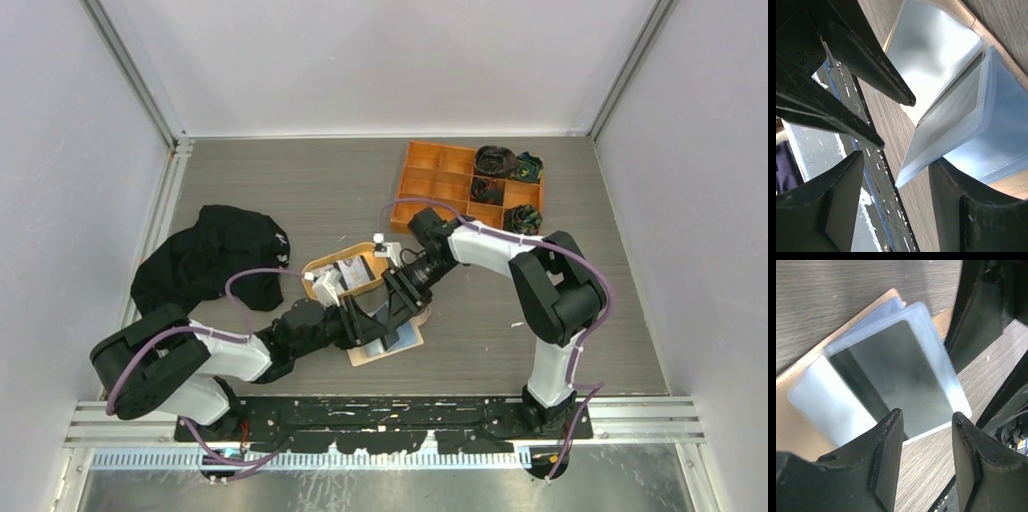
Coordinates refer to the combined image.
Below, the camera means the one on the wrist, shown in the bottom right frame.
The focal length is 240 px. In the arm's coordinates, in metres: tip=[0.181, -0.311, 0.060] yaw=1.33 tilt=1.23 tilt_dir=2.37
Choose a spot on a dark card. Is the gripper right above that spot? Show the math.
Dark card: at (898, 371)
Spot straight below the gripper: (876, 413)
Offset right in the picture ≈ -0.010 m, ignoring height (the point only appears right of the landing spot because of the viewpoint)
Offset up in the picture ≈ 0.028 m
Picture right, in the arm's axes = (cos(yaw), sin(yaw)) = (cos(1.33), sin(1.33)) = (0.238, 0.971)
Picture up, in the arm's axes = (-sin(yaw), cos(yaw)) = (-0.971, 0.238)
Move = offset right × picture right + offset up × picture up = -0.010 × (0.238, 0.971) + 0.028 × (-0.971, 0.238) = (-0.030, -0.003) m
New position = tip + move = (0.181, -0.311) + (-0.030, -0.003) = (0.151, -0.314) m
Length of the move = √((-0.030)² + (-0.003)²) = 0.030 m
Lined up (within 0.02 m)? 0.030 ≥ 0.02, so no
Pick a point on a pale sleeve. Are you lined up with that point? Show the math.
Pale sleeve: at (822, 405)
Spot straight below the gripper: (876, 413)
Offset right in the picture ≈ -0.046 m
Offset up in the picture ≈ 0.006 m
Picture right, in the arm's axes = (cos(yaw), sin(yaw)) = (cos(1.33), sin(1.33)) = (0.238, 0.971)
Picture up, in the arm's axes = (-sin(yaw), cos(yaw)) = (-0.971, 0.238)
Move = offset right × picture right + offset up × picture up = -0.046 × (0.238, 0.971) + 0.006 × (-0.971, 0.238) = (-0.017, -0.043) m
New position = tip + move = (0.181, -0.311) + (-0.017, -0.043) = (0.164, -0.354) m
Length of the move = √((-0.017)² + (-0.043)²) = 0.046 m
Lined up (within 0.02 m)? 0.046 ≥ 0.02, so no
